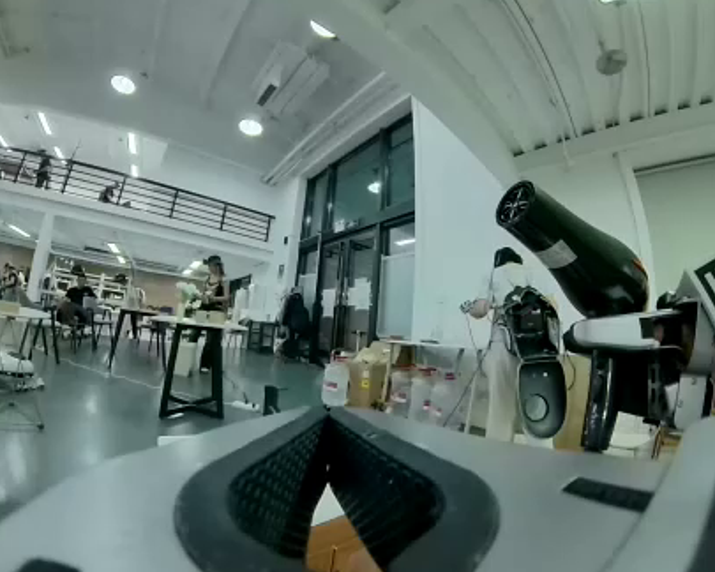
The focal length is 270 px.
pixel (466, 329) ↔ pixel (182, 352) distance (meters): 3.27
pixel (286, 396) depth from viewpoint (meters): 2.75
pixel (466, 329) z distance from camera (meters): 2.69
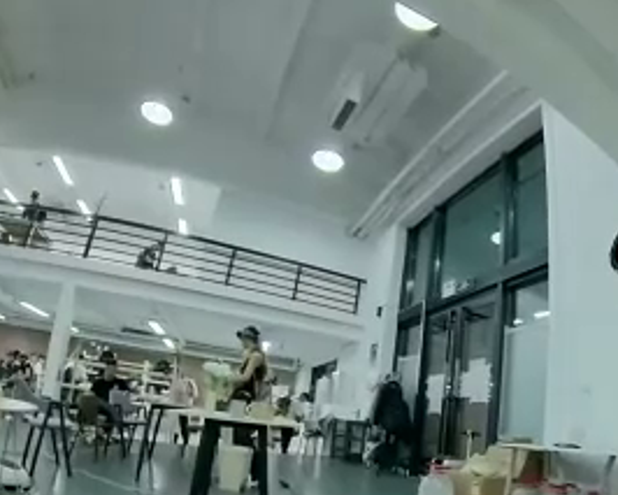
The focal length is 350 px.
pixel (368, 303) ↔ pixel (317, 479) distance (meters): 3.72
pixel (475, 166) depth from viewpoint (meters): 4.82
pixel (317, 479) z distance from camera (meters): 3.48
